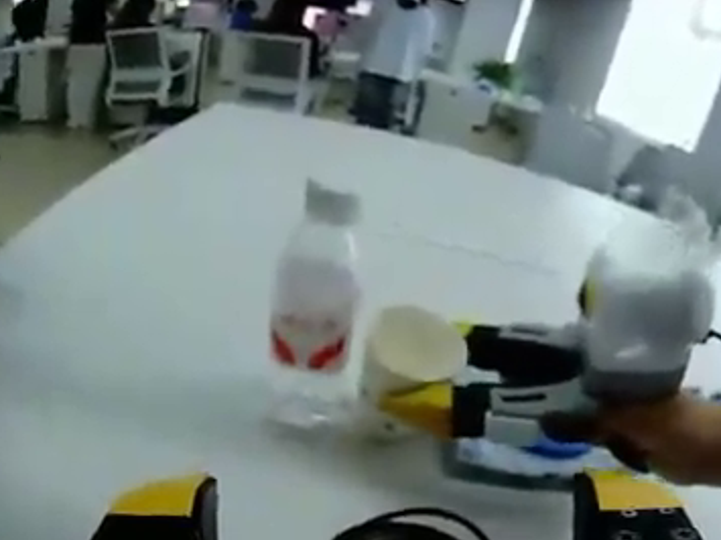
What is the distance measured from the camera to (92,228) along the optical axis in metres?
0.460

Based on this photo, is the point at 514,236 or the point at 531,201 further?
the point at 531,201

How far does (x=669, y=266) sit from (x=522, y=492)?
0.642 feet

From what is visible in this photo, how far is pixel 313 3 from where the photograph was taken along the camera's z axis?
9.193 feet

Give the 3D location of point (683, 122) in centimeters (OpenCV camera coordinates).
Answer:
(248.7, -120.8, 253.3)

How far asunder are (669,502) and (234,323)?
35.5cm

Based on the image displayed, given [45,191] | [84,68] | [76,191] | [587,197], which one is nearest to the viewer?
[76,191]

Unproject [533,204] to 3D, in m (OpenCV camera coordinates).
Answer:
(0.361, -0.143, 0.852)

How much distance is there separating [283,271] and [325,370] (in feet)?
0.231

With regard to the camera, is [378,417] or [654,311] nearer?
[654,311]

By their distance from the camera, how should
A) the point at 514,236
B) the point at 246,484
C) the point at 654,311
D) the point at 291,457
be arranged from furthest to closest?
the point at 514,236 > the point at 291,457 > the point at 246,484 > the point at 654,311

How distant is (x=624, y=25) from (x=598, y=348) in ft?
15.588

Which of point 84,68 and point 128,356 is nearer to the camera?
point 128,356

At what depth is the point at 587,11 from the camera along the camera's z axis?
12.956ft

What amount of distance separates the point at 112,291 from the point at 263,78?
7.752 feet

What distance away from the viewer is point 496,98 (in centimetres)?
291.6

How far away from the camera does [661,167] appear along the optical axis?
1981mm

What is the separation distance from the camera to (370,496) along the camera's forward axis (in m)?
0.258

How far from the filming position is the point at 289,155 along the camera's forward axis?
78.5 centimetres

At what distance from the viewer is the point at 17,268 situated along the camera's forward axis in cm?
36.6

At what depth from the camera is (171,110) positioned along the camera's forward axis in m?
2.668

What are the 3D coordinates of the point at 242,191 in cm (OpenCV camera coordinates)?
(-17.3, -11.6, 61.1)

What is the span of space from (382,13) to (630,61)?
263.6 cm
